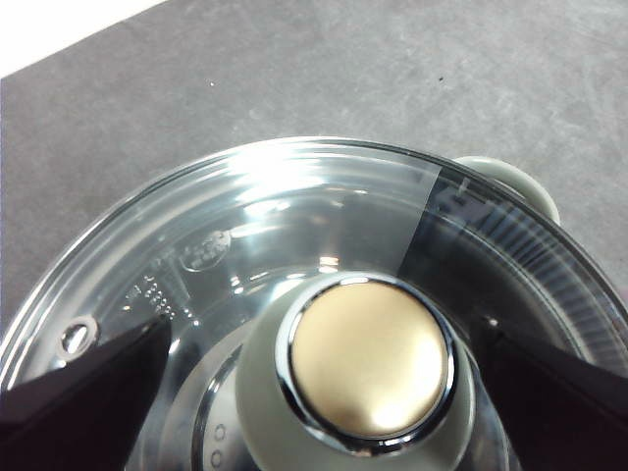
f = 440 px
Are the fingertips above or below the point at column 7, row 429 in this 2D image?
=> Above.
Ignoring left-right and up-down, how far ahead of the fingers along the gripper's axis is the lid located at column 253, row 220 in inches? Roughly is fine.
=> About 4 in.
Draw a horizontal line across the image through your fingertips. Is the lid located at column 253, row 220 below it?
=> No.
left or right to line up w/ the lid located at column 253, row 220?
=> Left.
